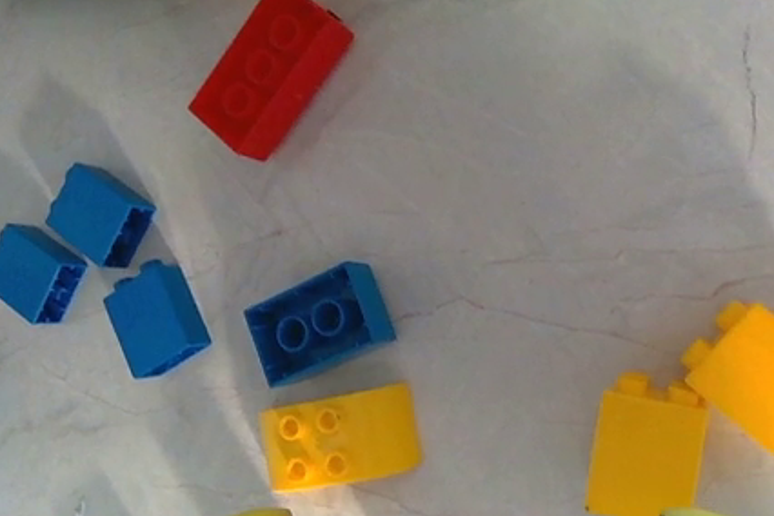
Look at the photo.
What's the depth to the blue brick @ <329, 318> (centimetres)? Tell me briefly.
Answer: The depth of the blue brick @ <329, 318> is 26.7 centimetres.
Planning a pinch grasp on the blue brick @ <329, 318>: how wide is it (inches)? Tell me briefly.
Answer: The real width of the blue brick @ <329, 318> is roughly 1.3 inches.
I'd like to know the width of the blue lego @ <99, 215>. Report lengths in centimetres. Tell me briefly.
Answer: The physical width of the blue lego @ <99, 215> comes out to 4.0 centimetres.
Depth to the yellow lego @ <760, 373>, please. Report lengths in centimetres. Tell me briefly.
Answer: The yellow lego @ <760, 373> sits 20.6 centimetres from the camera.
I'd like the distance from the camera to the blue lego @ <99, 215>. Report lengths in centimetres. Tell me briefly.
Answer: From the viewpoint of this photo, the blue lego @ <99, 215> is 30.5 centimetres away.
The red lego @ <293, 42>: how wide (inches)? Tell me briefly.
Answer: The span of the red lego @ <293, 42> from edge to edge is 1.4 inches.
